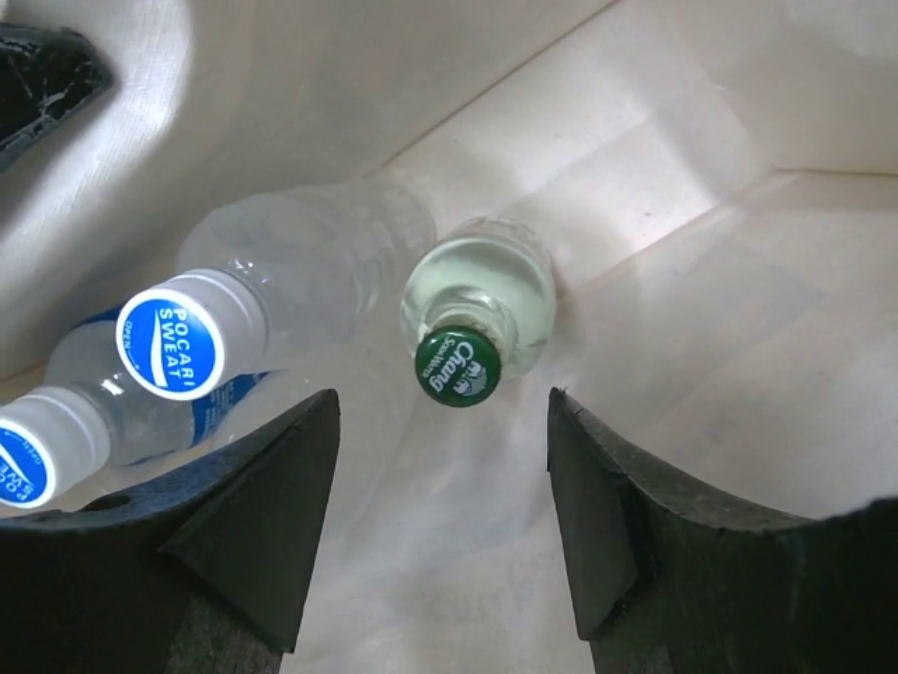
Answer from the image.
Which horizontal direction in the image must a gripper holding the blue-and-white cap at (191, 333) go to deliver it to the green cap at (456, 361), right or left? Answer: right
For someone opposite the camera, to bring the green cap at (456, 361) closer to the blue-and-white cap at (191, 333), should I say move it to your right or left? Answer: right
